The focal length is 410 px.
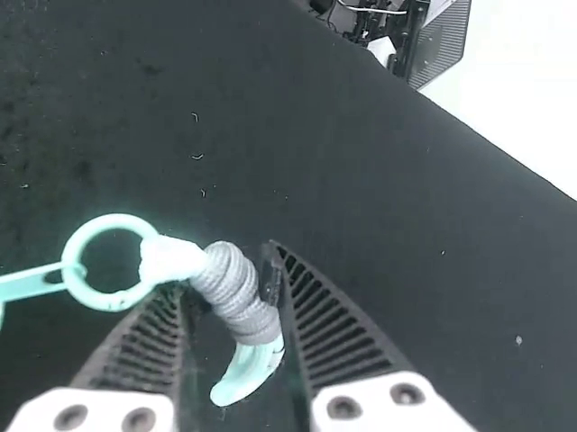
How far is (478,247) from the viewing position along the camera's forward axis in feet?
1.271

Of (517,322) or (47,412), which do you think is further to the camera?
(517,322)

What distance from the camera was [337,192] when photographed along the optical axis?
0.344 metres

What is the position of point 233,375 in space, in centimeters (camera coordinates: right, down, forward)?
(-1.7, 5.6, 13.9)

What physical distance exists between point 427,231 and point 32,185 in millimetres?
311

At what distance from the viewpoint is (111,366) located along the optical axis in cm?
8.5

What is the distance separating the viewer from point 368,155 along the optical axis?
365mm

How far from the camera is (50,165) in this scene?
0.265 metres

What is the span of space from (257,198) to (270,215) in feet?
0.055

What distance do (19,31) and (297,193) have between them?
8.83 inches

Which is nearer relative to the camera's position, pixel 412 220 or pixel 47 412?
pixel 47 412

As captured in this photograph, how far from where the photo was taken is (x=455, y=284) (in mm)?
368

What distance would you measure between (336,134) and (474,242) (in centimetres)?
16.8

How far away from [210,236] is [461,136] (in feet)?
0.903

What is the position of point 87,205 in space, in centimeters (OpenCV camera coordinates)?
(-12.8, -0.3, 26.8)

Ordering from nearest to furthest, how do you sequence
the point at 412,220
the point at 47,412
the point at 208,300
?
the point at 47,412, the point at 208,300, the point at 412,220

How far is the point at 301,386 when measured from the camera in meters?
0.085

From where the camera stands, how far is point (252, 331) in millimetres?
130

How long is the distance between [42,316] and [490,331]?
0.356 metres

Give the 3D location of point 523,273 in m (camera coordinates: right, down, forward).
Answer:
(0.235, 0.062, 0.402)

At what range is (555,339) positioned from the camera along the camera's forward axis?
1.312 ft

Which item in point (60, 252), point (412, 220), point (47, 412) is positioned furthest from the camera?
point (412, 220)
